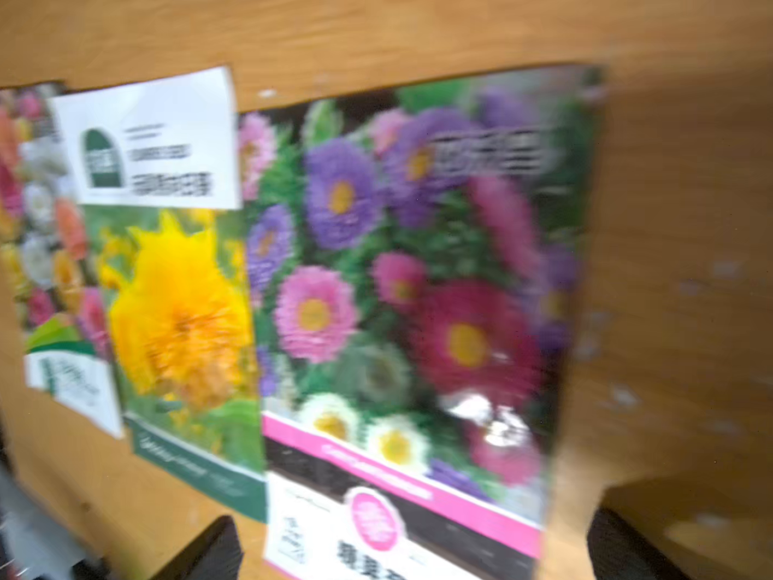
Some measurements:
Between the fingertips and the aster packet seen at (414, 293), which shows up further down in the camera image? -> the fingertips
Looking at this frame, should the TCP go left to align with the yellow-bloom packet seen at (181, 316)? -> yes
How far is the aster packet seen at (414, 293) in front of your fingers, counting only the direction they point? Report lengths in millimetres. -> approximately 36 mm
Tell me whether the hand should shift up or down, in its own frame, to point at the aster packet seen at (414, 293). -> up
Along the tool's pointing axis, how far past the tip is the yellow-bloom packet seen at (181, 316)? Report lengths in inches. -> approximately 3.4 in
